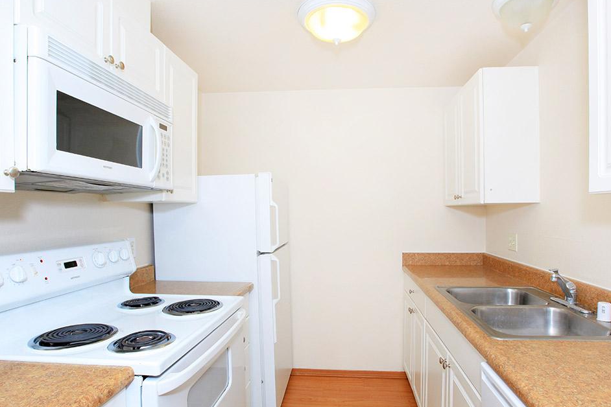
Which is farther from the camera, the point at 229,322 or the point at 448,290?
the point at 448,290

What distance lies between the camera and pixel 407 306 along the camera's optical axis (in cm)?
247

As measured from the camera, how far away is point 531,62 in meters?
1.97

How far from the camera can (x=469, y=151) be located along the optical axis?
2089 mm

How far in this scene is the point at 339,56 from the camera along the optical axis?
2226 millimetres

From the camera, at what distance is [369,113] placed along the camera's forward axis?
110 inches

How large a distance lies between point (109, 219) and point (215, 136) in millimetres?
1297

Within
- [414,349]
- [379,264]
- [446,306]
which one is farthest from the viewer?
[379,264]

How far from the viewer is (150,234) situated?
2256 millimetres

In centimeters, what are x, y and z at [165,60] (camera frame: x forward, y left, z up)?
(173, 68, 70)

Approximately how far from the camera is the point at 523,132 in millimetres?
1897

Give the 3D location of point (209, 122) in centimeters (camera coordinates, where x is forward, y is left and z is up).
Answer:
(297, 81, 69)

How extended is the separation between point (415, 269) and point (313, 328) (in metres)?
0.99

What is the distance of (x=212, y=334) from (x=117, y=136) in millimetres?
842

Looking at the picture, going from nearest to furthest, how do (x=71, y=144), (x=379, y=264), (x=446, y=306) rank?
(x=71, y=144)
(x=446, y=306)
(x=379, y=264)

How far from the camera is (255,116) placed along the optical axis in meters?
2.91

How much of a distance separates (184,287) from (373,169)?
168cm

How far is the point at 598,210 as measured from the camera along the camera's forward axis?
1.41 m

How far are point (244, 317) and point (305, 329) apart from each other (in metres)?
1.23

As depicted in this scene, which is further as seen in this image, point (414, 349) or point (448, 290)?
point (414, 349)

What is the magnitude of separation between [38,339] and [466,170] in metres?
2.29

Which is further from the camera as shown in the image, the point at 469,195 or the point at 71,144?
the point at 469,195

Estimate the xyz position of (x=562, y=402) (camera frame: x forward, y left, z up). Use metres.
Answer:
(0.69, -0.58, -0.45)
